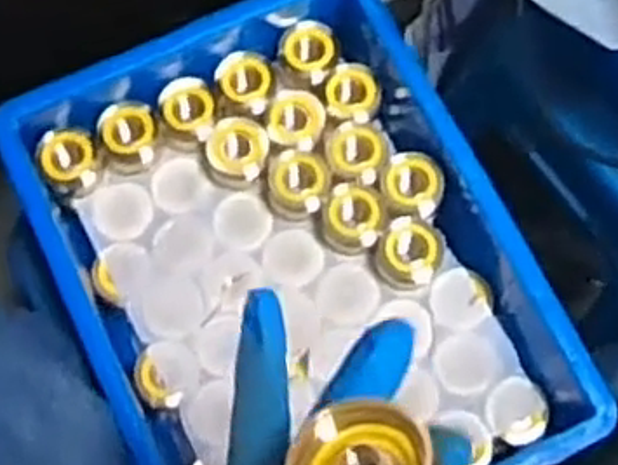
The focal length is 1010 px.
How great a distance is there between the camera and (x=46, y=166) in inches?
25.48

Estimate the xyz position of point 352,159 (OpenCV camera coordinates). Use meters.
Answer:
(0.029, -0.048, 0.667)

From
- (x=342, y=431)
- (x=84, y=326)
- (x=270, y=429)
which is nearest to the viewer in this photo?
(x=342, y=431)

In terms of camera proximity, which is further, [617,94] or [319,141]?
[617,94]

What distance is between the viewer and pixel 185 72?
0.684 metres

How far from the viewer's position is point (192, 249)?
65.7cm

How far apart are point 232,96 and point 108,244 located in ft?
0.420

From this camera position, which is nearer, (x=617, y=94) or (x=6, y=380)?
(x=6, y=380)

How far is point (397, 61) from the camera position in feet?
2.125

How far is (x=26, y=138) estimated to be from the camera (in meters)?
0.638

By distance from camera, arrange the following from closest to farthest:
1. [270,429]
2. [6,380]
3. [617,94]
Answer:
[270,429] → [6,380] → [617,94]

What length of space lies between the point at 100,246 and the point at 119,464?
0.175 metres

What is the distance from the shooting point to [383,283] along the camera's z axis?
2.158 feet

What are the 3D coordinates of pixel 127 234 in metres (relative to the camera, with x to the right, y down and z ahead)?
(-0.119, 0.001, 0.662)

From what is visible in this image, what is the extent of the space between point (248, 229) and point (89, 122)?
0.127 m

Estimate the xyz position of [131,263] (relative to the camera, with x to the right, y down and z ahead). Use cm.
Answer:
(-11.4, 2.0, 65.0)

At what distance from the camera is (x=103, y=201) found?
0.668 m

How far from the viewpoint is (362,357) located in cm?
30.8

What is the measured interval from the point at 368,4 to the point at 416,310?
0.660 feet

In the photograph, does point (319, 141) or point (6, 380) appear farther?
point (319, 141)

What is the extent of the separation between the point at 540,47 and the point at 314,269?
28.1 cm

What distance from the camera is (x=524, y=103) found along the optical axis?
81.5 cm

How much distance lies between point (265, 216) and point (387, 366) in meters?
0.379
